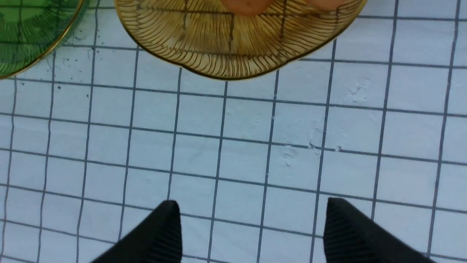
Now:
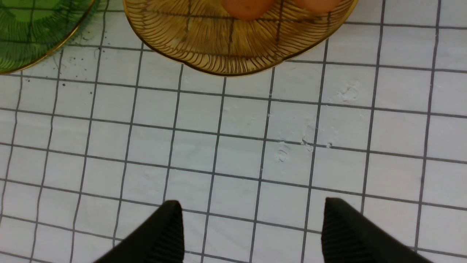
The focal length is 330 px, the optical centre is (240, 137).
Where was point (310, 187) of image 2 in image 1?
[318, 192]
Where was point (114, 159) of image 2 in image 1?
[115, 164]
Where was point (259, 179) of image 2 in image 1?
[264, 184]
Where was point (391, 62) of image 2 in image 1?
[405, 59]
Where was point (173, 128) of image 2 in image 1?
[174, 132]
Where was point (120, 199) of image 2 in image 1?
[123, 205]
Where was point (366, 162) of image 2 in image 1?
[377, 166]
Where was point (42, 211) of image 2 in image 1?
[46, 217]
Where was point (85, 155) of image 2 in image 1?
[85, 160]
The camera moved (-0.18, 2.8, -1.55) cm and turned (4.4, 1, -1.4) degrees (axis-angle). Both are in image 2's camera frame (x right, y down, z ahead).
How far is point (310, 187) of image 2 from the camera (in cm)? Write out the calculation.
Same point in image 1: (318, 192)
Lens distortion: small
Corrected for the turn = (318, 192) rotated by (-4.4, -1, 1.4) degrees = (311, 220)
Parallax in y = 220 − 187 = 33 px
Pixels from centre = 220 − 137 = 83 px
Depth = (focal length × move down − pixels from centre × move ahead) ÷ parallax = (330 × 2.8 − 83 × (-1.55)) ÷ 33 = (924 − (-128.65)) ÷ 33 = 1052.65 ÷ 33 = 31.9 cm
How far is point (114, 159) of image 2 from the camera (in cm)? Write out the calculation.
Same point in image 1: (115, 164)
Lens distortion: small
Corrected for the turn = (115, 164) rotated by (-4.4, -1, 1.4) degrees = (106, 187)
Parallax in y = 187 − 159 = 28 px
Pixels from centre = 187 − 137 = 50 px
Depth = (focal length × move down − pixels from centre × move ahead) ÷ parallax = (330 × 2.8 − 50 × (-1.55)) ÷ 28 = (924 − (-77.5)) ÷ 28 = 1001.5 ÷ 28 = 35.8 cm
